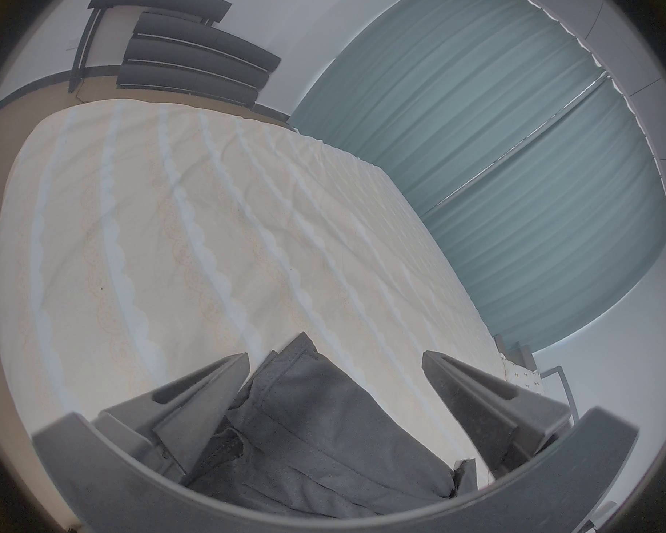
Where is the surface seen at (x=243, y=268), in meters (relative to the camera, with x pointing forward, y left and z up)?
(0.182, 0.091, -0.002)

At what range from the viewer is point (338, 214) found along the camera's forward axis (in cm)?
37.7

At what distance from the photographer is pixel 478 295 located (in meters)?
1.320

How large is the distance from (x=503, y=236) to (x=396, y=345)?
146.6 cm

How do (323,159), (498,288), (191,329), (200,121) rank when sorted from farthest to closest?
(498,288), (323,159), (200,121), (191,329)

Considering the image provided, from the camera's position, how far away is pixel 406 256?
543mm

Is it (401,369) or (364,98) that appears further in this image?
(364,98)

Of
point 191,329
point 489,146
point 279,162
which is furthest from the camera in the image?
point 489,146

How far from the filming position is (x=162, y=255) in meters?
0.130

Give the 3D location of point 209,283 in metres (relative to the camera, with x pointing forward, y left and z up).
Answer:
(0.151, 0.111, -0.015)

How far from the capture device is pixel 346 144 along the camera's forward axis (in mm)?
1555

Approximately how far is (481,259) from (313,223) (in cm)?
151.6

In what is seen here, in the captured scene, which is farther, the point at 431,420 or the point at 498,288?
the point at 498,288

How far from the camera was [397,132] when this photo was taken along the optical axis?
4.257 feet

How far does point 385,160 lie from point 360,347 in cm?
160.1

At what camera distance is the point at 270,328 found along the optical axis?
0.563 ft

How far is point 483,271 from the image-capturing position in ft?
4.103

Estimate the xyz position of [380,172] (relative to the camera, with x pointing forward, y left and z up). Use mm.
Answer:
(1029, -280, 556)

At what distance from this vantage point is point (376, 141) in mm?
1412

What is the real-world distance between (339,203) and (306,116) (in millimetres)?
1940

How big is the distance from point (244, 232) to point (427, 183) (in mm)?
1509

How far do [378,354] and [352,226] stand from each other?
252mm

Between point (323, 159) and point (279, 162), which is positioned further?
point (323, 159)
